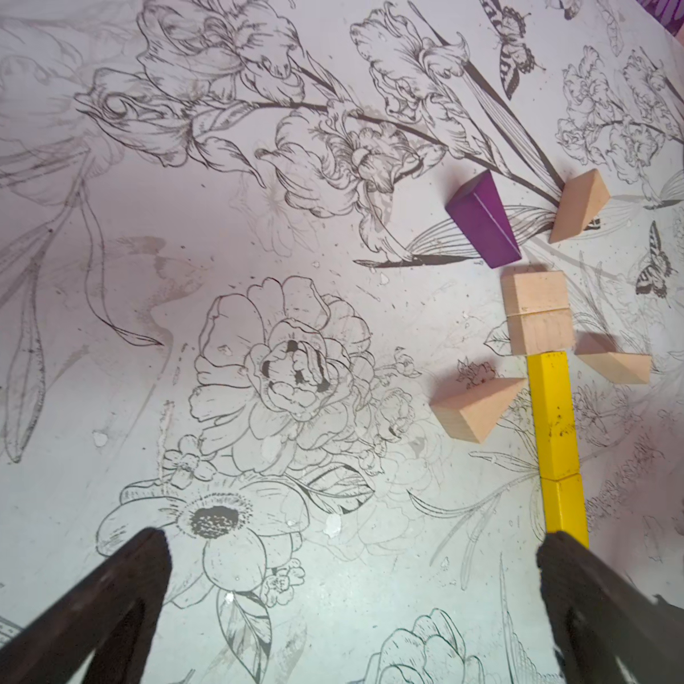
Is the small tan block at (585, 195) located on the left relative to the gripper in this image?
no

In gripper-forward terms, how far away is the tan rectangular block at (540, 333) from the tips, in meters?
around 0.204 m

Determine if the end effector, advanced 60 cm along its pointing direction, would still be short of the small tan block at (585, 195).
no

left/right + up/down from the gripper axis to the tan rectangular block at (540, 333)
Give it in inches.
right 5.6 in and down 1.8 in

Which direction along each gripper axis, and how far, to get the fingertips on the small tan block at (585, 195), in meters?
right 0.194 m, up 0.040 m and forward 0.277 m

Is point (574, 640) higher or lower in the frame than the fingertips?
lower

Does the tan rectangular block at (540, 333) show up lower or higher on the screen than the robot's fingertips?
higher

